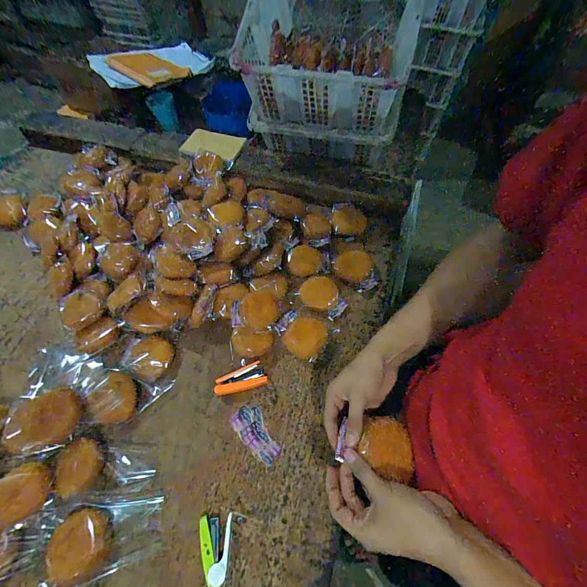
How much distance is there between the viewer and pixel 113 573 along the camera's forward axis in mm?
437

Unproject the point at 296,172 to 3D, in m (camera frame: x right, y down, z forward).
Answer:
(0.009, -0.324, 0.812)

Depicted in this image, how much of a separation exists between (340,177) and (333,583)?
82.5cm

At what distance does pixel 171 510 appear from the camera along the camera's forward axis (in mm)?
487

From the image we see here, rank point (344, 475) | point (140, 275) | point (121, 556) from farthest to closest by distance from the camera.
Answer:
point (140, 275)
point (121, 556)
point (344, 475)

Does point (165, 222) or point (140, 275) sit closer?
point (140, 275)

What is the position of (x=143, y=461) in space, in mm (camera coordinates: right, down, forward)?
(-255, 287, 514)

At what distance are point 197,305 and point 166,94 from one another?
2.224 feet

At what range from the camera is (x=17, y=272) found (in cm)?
74.5

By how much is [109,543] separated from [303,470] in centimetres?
30.7

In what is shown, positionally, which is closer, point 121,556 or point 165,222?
point 121,556

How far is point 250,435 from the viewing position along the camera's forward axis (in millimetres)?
537

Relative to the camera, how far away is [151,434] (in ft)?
1.779

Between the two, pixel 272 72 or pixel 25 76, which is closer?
pixel 272 72

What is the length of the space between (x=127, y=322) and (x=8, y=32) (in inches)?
30.35

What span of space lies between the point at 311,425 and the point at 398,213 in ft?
1.778

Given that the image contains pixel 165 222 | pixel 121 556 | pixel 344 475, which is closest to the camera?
pixel 344 475

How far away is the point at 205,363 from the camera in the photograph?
0.612 meters

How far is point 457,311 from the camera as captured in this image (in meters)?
0.413

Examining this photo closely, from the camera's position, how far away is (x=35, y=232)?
79.0cm

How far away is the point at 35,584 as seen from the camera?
1.422 feet

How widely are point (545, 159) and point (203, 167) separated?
707 mm

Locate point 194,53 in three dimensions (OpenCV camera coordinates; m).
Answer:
(-0.327, -0.794, 1.003)
